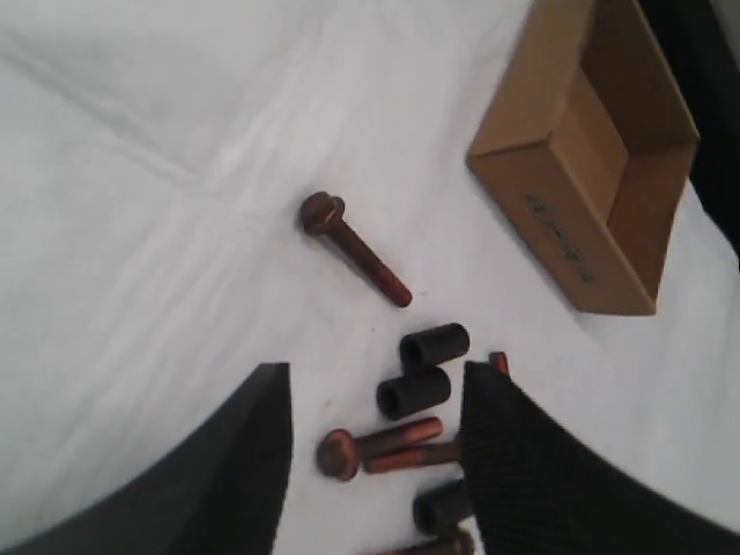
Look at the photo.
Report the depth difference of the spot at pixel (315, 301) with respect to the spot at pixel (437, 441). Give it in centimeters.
-3.9 centimeters
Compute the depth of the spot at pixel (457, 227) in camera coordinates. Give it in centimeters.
30.7 centimeters
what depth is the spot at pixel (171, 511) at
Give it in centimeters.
6.7 centimeters
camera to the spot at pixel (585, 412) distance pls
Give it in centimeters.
37.6 centimeters
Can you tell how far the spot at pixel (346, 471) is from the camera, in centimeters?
22.8 centimeters
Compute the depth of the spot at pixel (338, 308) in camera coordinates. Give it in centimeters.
25.1 centimeters
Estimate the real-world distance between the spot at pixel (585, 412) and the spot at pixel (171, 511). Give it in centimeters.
35.8 centimeters
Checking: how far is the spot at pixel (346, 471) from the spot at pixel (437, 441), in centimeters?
6.9 centimeters
